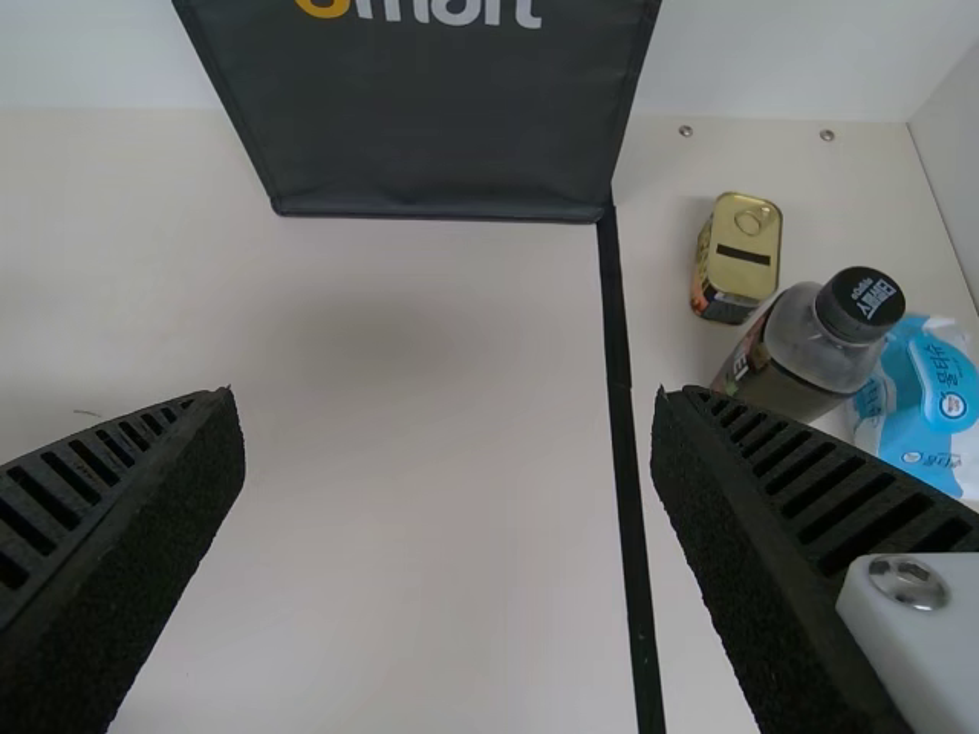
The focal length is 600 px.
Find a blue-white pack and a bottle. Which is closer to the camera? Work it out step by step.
Blue-white pack: pixel (915, 412), depth ~ 40.6 cm
Bottle: pixel (806, 355), depth ~ 34.2 cm
Comparison: 34.2 < 40.6
Closer to the camera: bottle
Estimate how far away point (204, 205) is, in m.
0.538
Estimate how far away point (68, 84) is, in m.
0.563
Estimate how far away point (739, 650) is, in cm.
7.8
